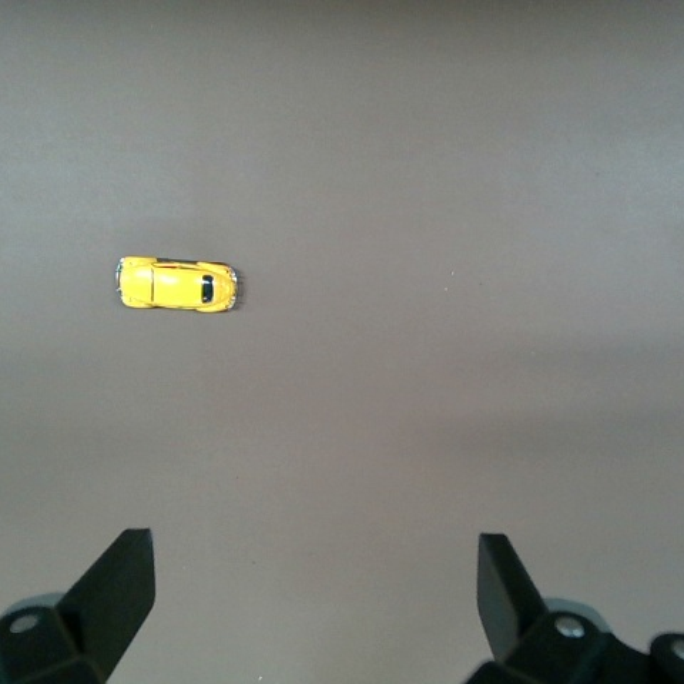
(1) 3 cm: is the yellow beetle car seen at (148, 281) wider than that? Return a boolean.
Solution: true
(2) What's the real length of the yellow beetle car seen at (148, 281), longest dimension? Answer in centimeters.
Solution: 11.0 cm
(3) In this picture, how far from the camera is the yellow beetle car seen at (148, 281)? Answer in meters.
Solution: 0.496 m
